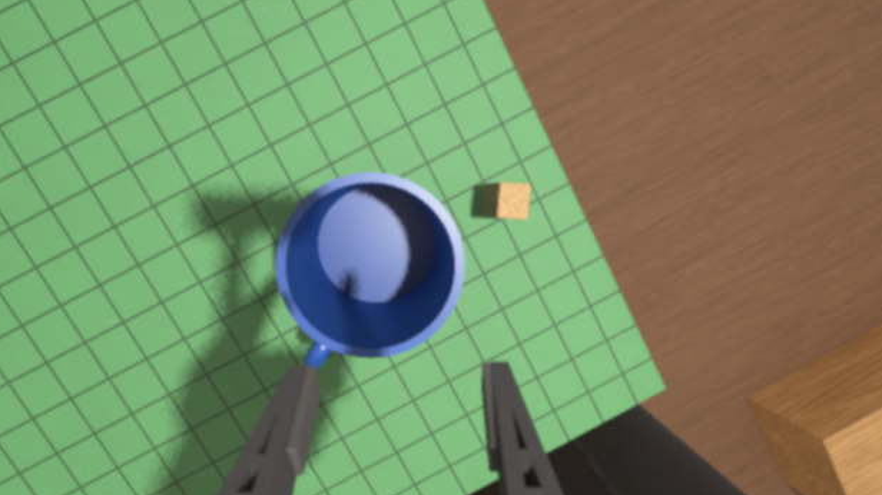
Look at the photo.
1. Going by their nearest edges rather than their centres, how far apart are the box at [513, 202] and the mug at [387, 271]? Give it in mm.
31
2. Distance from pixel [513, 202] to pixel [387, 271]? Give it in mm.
102
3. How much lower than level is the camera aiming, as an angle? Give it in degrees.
82
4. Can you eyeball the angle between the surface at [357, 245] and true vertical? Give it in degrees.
90
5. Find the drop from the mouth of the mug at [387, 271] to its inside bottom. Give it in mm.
109
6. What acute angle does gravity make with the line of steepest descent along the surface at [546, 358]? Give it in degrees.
90
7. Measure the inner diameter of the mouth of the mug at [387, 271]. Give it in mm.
81
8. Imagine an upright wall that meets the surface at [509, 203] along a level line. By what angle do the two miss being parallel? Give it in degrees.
90
